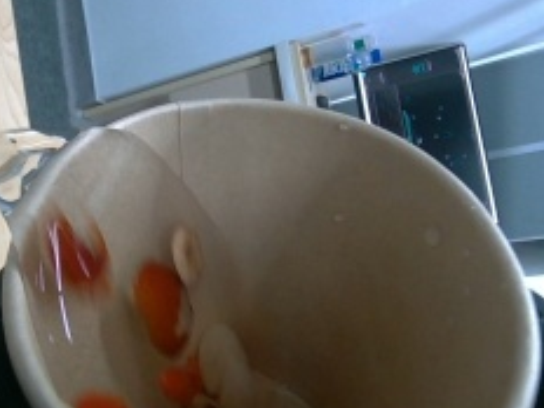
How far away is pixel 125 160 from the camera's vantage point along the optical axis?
90 millimetres

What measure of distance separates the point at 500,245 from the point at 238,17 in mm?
1534

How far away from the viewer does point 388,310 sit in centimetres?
10.1

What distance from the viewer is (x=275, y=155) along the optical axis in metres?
0.109

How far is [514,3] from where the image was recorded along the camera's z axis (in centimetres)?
155.5

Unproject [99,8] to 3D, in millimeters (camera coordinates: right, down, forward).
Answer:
(-560, -638, 1618)

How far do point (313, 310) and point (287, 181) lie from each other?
3.3cm

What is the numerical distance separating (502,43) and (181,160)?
2.056 meters

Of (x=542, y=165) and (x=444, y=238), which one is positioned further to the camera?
(x=542, y=165)

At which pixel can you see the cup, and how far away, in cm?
(310, 308), 12.4 cm

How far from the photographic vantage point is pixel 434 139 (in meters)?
1.806

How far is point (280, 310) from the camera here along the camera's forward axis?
0.130 m

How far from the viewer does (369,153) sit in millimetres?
100

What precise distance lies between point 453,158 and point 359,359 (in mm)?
1786

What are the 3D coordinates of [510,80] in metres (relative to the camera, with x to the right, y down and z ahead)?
(0.876, -0.457, 2.072)

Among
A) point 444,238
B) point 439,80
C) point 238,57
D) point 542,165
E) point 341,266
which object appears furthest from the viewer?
point 542,165

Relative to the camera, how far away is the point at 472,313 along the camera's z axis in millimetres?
85

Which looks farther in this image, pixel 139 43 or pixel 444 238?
pixel 139 43
